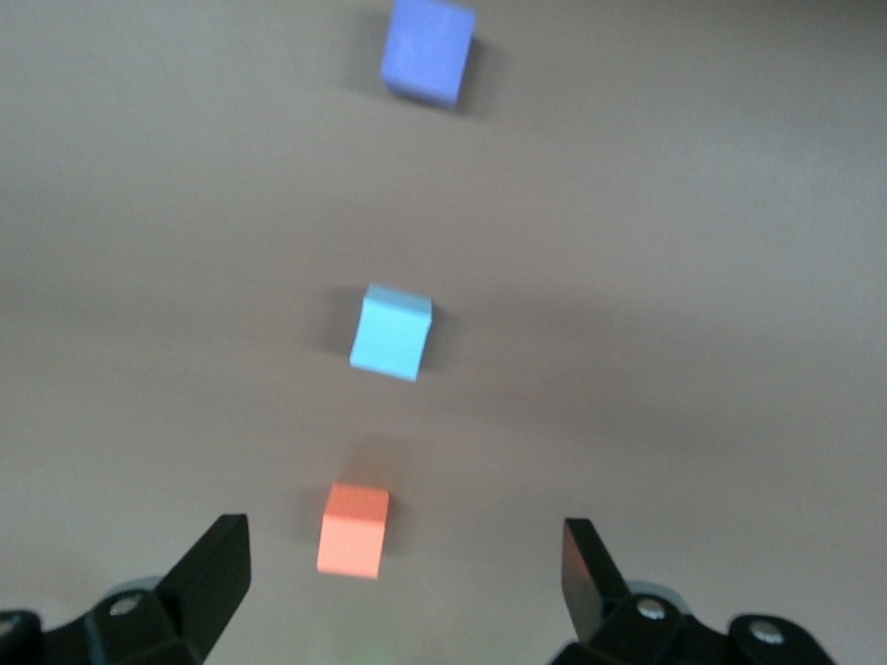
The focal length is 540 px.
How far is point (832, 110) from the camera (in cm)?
48.1
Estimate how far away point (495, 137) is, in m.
0.476
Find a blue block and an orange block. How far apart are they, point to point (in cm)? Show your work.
Blue block: pixel (391, 334), depth ≈ 46.2 cm
Orange block: pixel (354, 529), depth ≈ 52.1 cm
Gap across the image ≈ 19.5 cm
Depth gap = 52.1 - 46.2 = 5.9 cm
Total distance = sqrt(gap across the image^2 + depth gap^2) = sqrt(19.5^2 + 5.9^2) = 20.4 cm
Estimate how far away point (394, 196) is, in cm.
48.6
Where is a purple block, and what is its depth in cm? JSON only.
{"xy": [427, 47], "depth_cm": 40.0}
